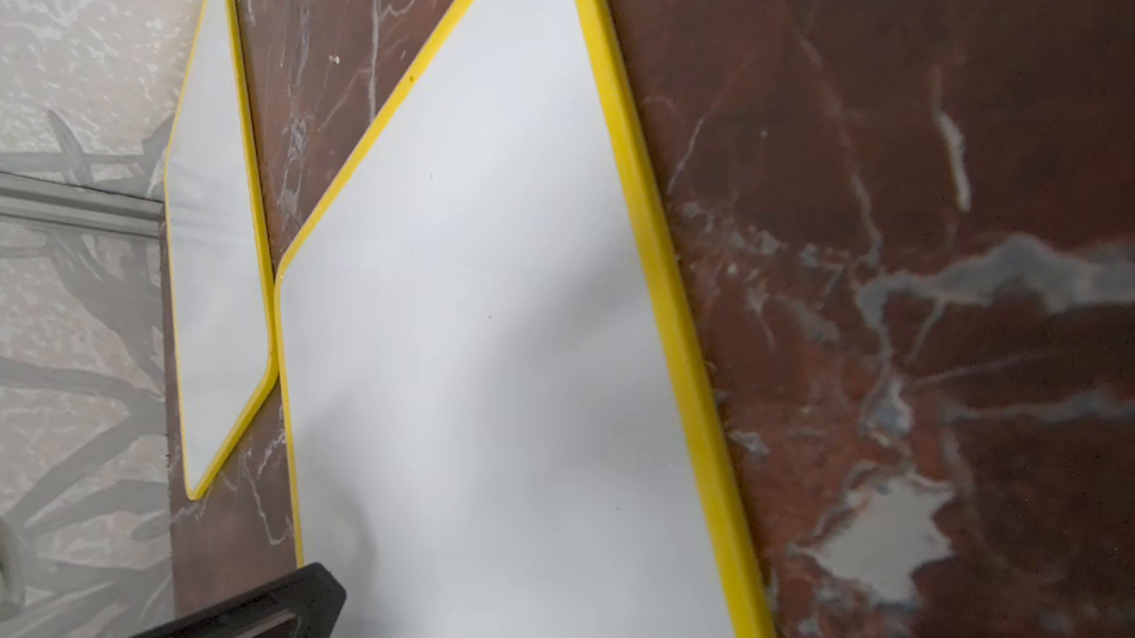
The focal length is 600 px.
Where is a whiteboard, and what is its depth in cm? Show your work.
Location: (216, 229)
Edges: (201, 12), (232, 447)
Span in pixels = √((232 − 201)² + (447 − 12)²) = 436 px
True span ≈ 29.7 cm
Depth = focal length × true span / span in pixels = 600 × 29.7 / 436 = 40.9 cm
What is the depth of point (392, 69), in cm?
21.6
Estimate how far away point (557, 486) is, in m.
0.139
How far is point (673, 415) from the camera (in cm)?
11.6
